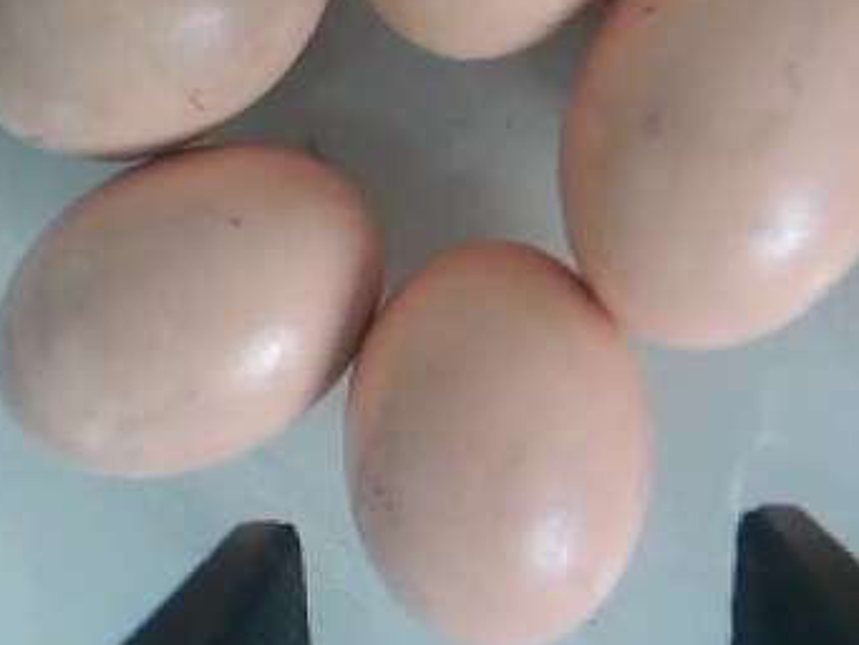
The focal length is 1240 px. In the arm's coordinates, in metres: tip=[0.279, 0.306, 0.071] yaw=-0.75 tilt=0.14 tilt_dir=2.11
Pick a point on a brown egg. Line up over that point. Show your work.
Brown egg: at (497, 434)
Where the gripper would land: (556, 424)
Error right in the image ~ -0.008 m
Error up in the image ~ -0.002 m
Image right, in the arm's axes = (cos(yaw), sin(yaw)) = (cos(-0.75), sin(-0.75)) = (0.732, -0.682)
Image up, in the arm's axes = (-sin(yaw), cos(yaw)) = (0.682, 0.732)
Move = error right * image right + error up * image up = -0.008 * (0.732, -0.682) + (-0.002) * (0.682, 0.732) = (-0.007, 0.004) m
Goal = tip + move = (0.279, 0.306) + (-0.007, 0.004) = (0.272, 0.310) m
Distance to move = sqrt((-0.007)**2 + 0.004**2) = 0.008 m
Already lined up (within 0.02 m)? 0.008 < 0.02, so yes
